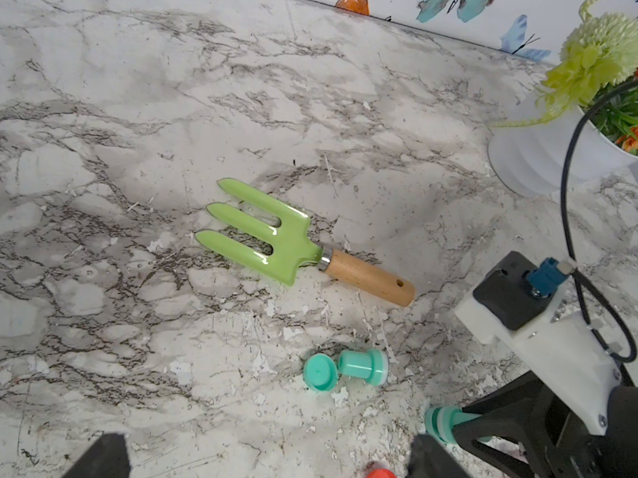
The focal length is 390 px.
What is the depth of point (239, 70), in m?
0.403
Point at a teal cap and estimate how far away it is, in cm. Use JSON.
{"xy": [321, 372], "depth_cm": 30.4}
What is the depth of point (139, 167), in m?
0.321
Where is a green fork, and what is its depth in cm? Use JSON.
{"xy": [298, 252], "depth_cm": 33.6}
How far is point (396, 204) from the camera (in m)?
0.410
